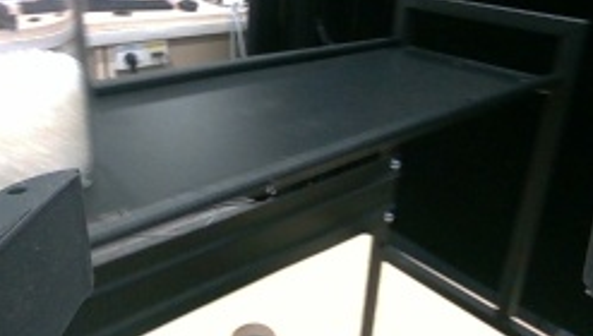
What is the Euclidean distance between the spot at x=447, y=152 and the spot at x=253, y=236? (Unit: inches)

About 39.1 inches.

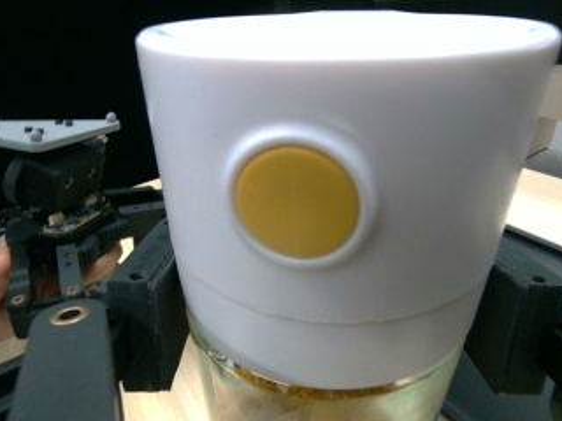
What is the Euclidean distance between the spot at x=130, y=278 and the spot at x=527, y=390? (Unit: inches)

About 3.2 inches.

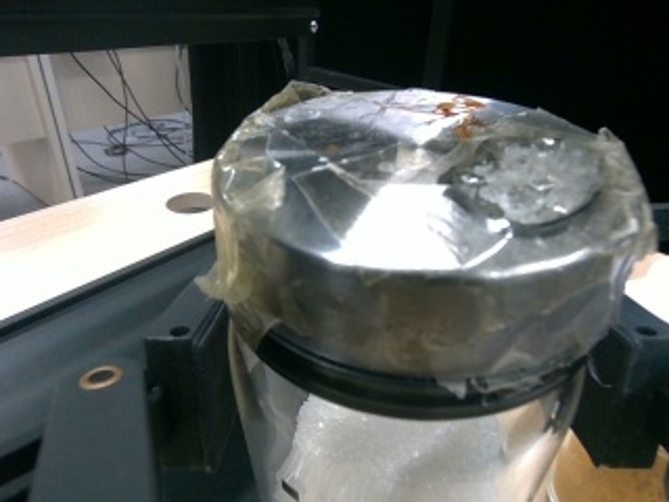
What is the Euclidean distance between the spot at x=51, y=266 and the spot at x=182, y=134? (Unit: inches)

About 63.9 inches.

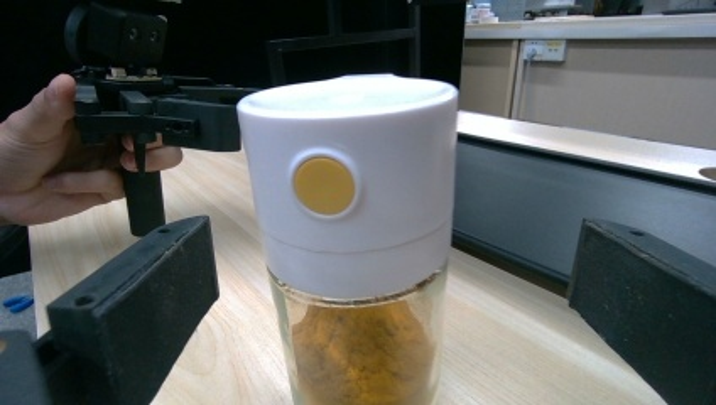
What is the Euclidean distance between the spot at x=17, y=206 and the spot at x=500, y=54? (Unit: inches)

About 54.1 inches.

